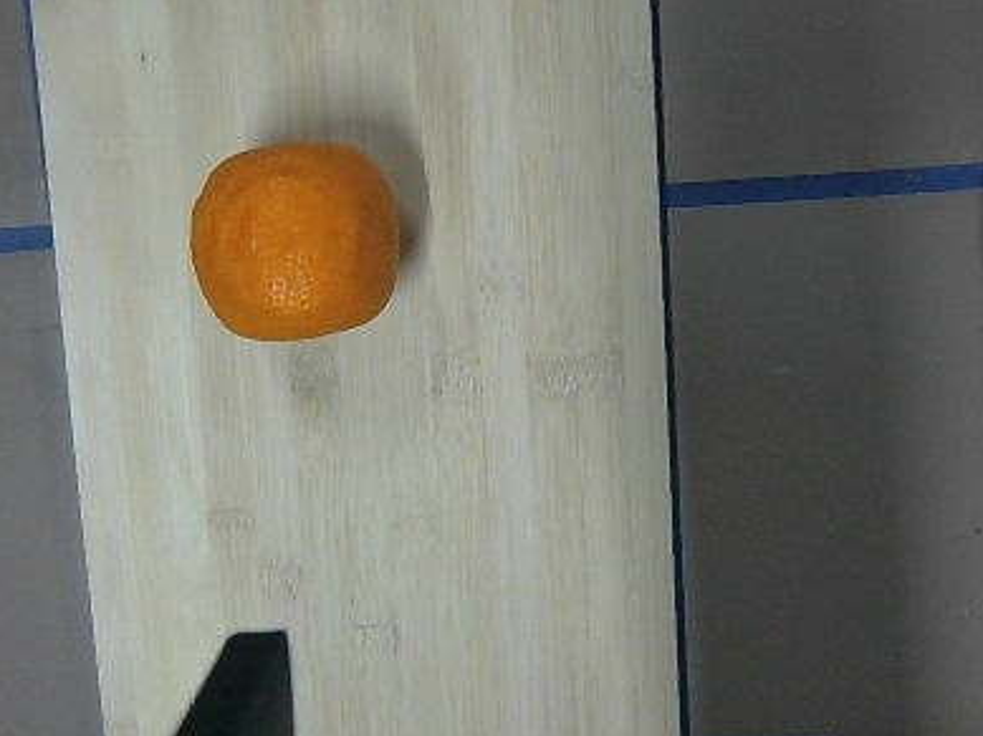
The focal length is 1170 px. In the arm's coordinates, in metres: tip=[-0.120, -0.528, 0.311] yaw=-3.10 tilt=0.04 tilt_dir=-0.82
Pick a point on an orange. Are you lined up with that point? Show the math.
Orange: at (296, 221)
Spot straight below the gripper: (607, 324)
Gap right in the image ≈ -0.105 m
Gap up in the image ≈ 0.046 m
Image right, in the arm's axes = (cos(yaw), sin(yaw)) = (cos(-3.10), sin(-3.10)) = (-0.999, -0.042)
Image up, in the arm's axes = (-sin(yaw), cos(yaw)) = (0.042, -0.999)
Move = gap right * image right + gap up * image up = -0.105 * (-0.999, -0.042) + 0.046 * (0.042, -0.999) = (0.107, -0.042) m
New position = tip + move = (-0.120, -0.528) + (0.107, -0.042) = (-0.013, -0.570) m
Distance to move = sqrt(0.107^2 + (-0.042)^2) = 0.115 m
Lined up (within 0.02 m)? 0.115 >= 0.02, so no
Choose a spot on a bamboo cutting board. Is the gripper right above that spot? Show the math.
Bamboo cutting board: at (425, 489)
Spot straight below the gripper: (607, 324)
Gap right in the image ≈ -0.074 m
Gap up in the image ≈ -0.066 m
Image right, in the arm's axes = (cos(yaw), sin(yaw)) = (cos(-3.10), sin(-3.10)) = (-0.999, -0.042)
Image up, in the arm's axes = (-sin(yaw), cos(yaw)) = (0.042, -0.999)
Move = gap right * image right + gap up * image up = -0.074 * (-0.999, -0.042) + (-0.066) * (0.042, -0.999) = (0.071, 0.069) m
New position = tip + move = (-0.120, -0.528) + (0.071, 0.069) = (-0.049, -0.459) m
Distance to move = sqrt(0.071^2 + 0.069^2) = 0.099 m
Lined up (within 0.02 m)? 0.099 >= 0.02, so no
